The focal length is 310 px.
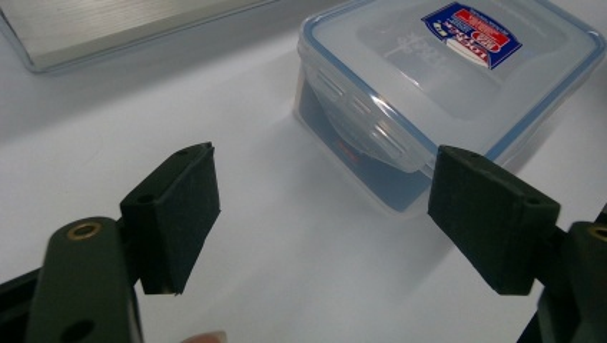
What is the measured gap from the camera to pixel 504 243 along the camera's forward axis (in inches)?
3.10

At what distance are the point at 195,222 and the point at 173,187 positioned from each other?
16 millimetres

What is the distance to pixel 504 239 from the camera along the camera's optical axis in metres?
0.079

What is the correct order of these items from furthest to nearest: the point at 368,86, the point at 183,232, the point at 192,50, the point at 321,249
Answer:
the point at 192,50 → the point at 321,249 → the point at 368,86 → the point at 183,232

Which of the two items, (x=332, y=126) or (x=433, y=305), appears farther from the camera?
(x=332, y=126)

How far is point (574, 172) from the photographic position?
24.3cm

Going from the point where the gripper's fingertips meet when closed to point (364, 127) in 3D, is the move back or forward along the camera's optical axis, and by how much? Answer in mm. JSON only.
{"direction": "forward", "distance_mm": 44}

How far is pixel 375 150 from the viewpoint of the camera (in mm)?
159

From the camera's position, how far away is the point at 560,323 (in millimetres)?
65

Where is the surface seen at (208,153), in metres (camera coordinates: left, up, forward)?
(0.029, 0.005, 0.097)

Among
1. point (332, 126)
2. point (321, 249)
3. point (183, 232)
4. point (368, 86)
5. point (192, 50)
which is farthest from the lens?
point (192, 50)

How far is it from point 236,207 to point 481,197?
0.126 meters

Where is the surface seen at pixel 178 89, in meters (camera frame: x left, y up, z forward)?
(0.087, 0.057, 0.216)

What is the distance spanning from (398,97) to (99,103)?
0.602 ft

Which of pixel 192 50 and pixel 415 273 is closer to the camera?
pixel 415 273

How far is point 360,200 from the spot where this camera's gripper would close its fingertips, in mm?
86

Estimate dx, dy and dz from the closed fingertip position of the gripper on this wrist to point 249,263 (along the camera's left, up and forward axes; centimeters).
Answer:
(3.8, -4.1, 4.8)

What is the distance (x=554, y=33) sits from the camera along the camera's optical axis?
0.658 feet

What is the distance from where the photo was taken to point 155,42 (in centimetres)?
23.8

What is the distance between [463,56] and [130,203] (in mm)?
178

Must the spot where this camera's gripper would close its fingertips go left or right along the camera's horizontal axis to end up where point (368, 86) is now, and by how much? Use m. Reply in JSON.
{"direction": "right", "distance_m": 0.022}

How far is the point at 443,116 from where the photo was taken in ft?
0.481

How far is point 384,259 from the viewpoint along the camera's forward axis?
0.175 m

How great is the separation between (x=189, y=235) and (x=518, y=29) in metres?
0.228

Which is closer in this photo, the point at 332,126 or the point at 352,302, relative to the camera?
the point at 352,302

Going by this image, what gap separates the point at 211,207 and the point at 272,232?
0.076 m

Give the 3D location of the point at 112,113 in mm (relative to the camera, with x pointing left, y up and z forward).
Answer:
(120, 36, 195)
